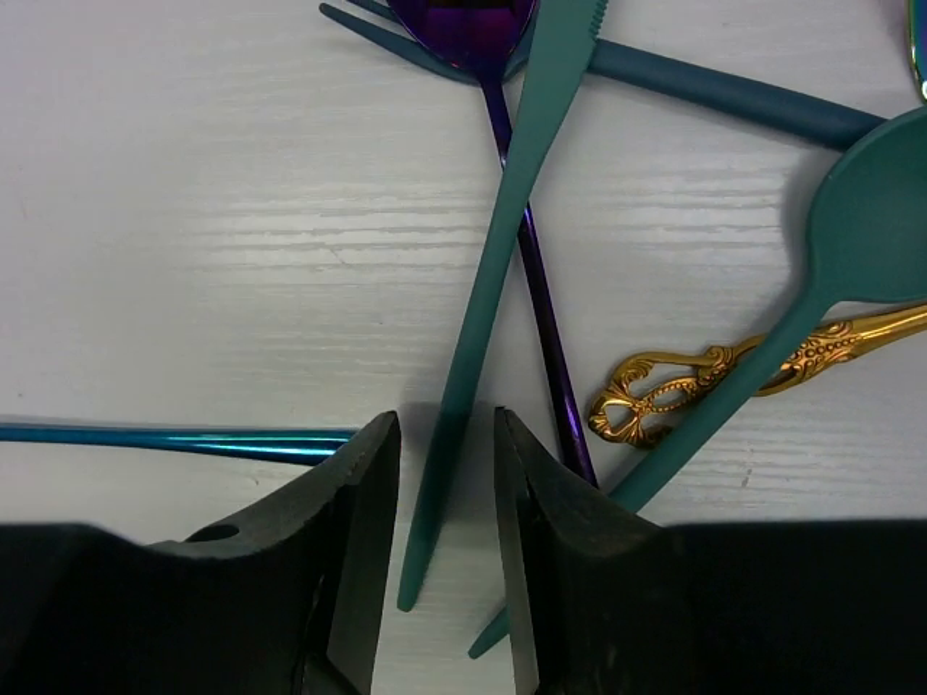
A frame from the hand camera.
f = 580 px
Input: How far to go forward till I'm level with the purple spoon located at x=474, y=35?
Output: That'd be 6.2 centimeters.
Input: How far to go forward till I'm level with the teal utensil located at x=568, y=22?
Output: That'd be 6.3 centimeters.
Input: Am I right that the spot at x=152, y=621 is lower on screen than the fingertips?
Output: Yes.
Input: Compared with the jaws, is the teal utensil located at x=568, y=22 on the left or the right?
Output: From what I can see, right.
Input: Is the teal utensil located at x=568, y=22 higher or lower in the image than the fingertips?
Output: The teal utensil located at x=568, y=22 is higher in the image.
